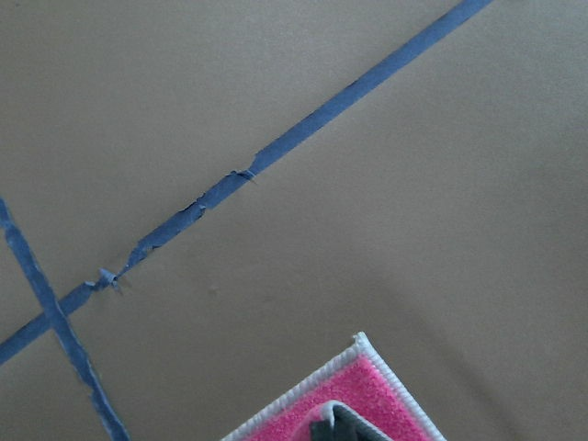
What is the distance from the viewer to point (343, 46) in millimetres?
234

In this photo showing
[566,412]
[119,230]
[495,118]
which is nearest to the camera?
[566,412]

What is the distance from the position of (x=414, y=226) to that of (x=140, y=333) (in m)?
0.152

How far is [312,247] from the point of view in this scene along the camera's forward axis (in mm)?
218

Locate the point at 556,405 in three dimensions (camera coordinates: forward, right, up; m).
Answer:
(0.189, 0.117, -0.083)

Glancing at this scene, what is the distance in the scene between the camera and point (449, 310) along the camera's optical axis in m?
0.203

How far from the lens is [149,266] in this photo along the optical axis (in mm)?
229

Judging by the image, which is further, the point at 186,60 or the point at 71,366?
the point at 186,60

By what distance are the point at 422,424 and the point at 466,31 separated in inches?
7.83

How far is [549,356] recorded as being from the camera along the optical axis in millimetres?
193

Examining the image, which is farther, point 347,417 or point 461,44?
point 461,44

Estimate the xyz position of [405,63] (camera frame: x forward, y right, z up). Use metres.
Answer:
(0.227, 0.059, 0.083)

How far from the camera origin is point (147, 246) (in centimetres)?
23.1

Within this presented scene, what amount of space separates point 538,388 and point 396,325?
6.8cm

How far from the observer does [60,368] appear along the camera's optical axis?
0.227 metres

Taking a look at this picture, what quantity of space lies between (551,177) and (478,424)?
0.121 metres

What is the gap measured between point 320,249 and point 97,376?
0.135m

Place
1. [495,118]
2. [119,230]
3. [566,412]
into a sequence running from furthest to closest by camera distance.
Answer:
1. [119,230]
2. [495,118]
3. [566,412]

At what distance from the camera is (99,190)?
0.242 m

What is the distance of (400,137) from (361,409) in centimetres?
13.5

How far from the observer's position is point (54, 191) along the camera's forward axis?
246 millimetres

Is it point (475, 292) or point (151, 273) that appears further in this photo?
point (151, 273)

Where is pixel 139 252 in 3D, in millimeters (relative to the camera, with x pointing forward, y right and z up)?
(231, -85, -18)
